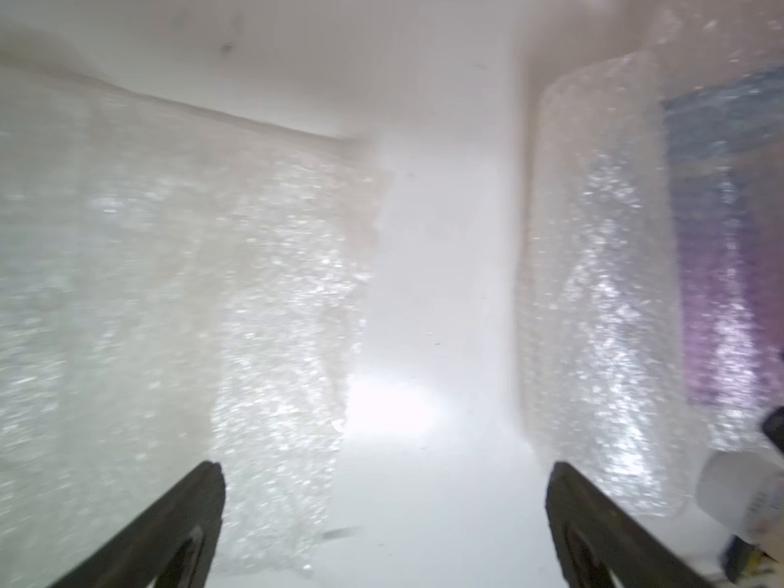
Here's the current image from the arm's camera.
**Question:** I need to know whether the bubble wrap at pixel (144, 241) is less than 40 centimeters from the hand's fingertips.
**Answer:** yes

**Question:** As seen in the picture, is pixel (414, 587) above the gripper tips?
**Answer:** no

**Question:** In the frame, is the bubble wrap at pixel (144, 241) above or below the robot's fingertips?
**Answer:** above

